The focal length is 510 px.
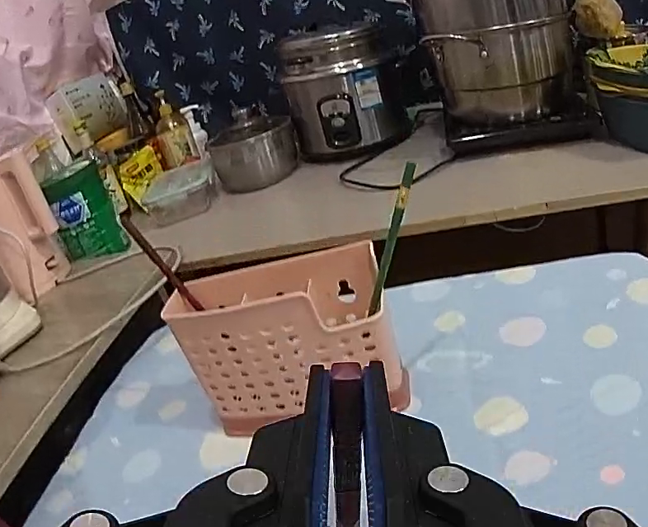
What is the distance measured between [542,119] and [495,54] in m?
0.145

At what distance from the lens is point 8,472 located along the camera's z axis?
421 mm

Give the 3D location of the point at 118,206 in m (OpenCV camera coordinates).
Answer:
(-0.464, -0.126, 1.082)

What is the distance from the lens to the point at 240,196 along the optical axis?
1005 mm

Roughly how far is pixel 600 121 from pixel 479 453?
2.158ft

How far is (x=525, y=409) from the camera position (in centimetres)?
39.4

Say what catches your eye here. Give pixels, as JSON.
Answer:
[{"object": "dark red chopstick", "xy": [345, 443]}]

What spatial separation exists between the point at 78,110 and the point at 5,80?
0.237m

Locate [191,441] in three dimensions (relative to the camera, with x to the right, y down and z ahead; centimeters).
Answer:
(-13.5, 18.0, 48.5)

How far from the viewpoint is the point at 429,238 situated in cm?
73.6

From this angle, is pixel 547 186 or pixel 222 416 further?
pixel 547 186

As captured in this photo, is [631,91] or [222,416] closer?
[222,416]

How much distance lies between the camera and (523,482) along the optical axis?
0.334 m

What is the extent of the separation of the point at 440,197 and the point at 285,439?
693mm

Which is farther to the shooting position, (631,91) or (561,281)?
(631,91)

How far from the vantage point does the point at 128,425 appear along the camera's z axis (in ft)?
1.749

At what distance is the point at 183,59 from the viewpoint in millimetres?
1252

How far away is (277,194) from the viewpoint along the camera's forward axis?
3.130 feet
